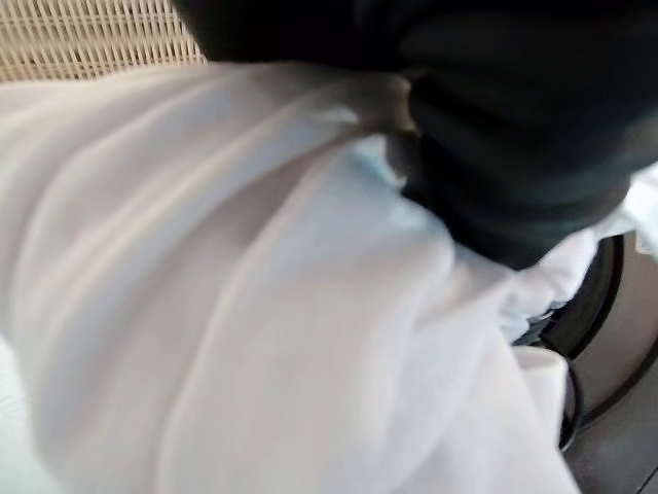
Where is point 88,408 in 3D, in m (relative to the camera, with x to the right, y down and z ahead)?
(-0.056, 0.032, 0.073)

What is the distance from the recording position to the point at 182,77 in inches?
3.19

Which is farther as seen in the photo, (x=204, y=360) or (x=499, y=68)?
(x=204, y=360)

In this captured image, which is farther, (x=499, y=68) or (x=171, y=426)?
(x=171, y=426)

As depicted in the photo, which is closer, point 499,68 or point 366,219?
point 499,68

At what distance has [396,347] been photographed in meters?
0.065

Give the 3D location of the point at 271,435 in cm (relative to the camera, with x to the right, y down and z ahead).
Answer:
(-1.3, 3.4, 6.4)

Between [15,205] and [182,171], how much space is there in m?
0.046

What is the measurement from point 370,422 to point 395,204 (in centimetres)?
4.6

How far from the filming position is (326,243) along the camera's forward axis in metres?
0.072

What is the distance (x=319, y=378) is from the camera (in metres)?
0.064

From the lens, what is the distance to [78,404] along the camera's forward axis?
73 millimetres

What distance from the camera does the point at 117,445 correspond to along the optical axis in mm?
69

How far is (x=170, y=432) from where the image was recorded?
0.220 feet

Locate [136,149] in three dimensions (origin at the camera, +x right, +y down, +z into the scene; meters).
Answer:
(-0.047, -0.027, 0.077)

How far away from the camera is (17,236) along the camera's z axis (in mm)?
82

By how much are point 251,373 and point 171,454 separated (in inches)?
0.90

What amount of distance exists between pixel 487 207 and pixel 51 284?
0.328 feet

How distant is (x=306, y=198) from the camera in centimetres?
7.1

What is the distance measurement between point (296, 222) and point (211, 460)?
2.05 inches

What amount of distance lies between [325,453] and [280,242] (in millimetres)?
43
